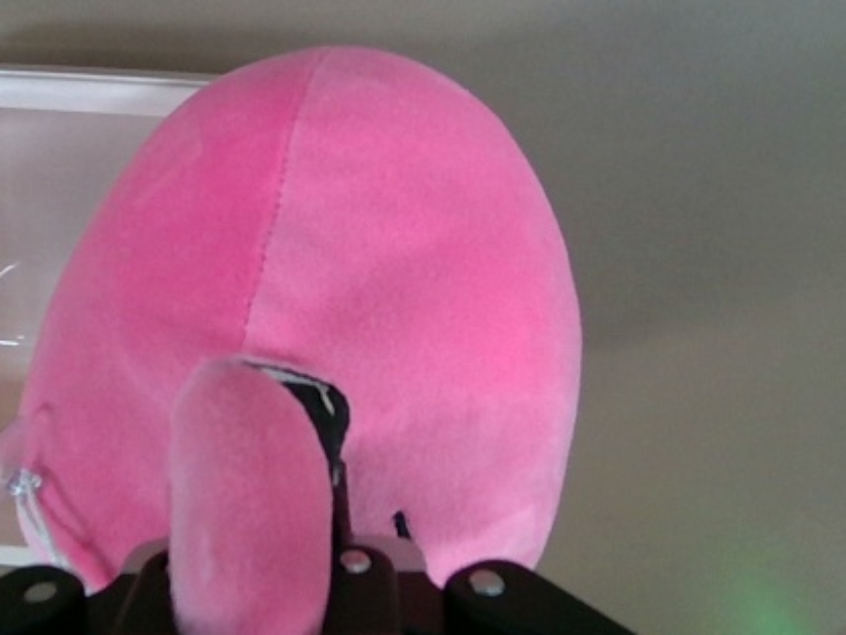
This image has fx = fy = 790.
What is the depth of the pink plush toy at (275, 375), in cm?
18.2
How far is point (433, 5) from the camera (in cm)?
41.4
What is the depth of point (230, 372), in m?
0.13
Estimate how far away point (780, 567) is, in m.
0.55
